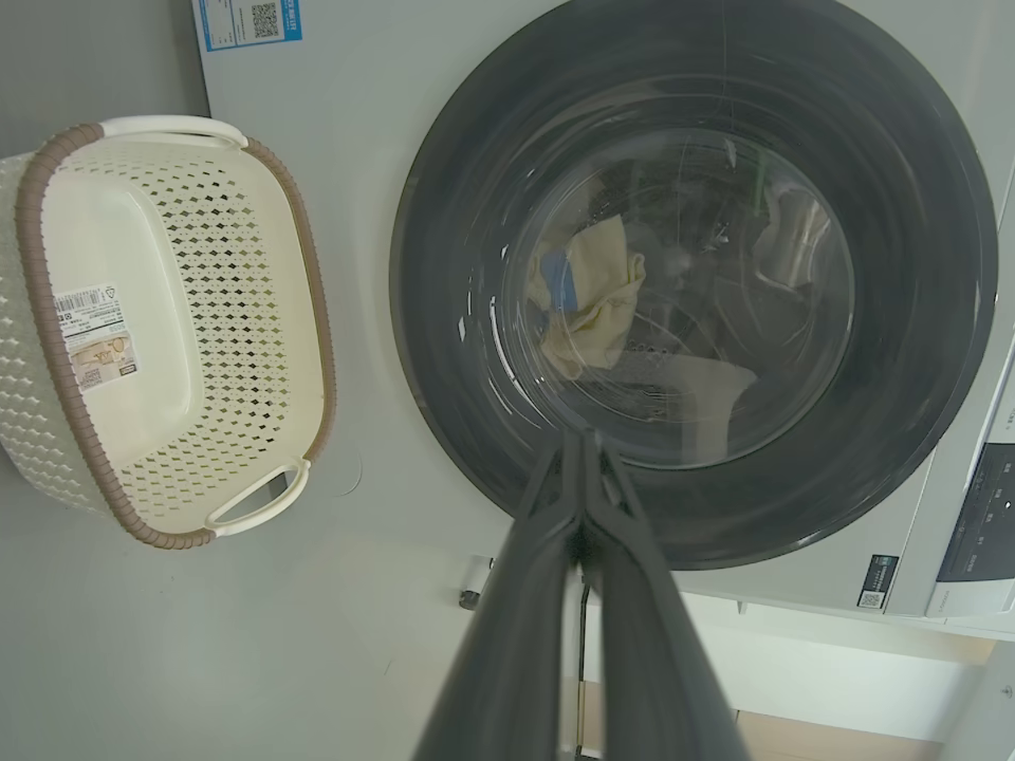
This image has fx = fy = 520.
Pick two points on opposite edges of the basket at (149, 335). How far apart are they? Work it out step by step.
Actual size ≈ 27.9 cm
Endpoints: (80, 126), (216, 535)
Size in the image = √((216 - 80)² + (535 - 126)²) = 431 px
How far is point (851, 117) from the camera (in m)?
0.372
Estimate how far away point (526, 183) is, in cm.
44.2
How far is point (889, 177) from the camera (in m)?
0.380
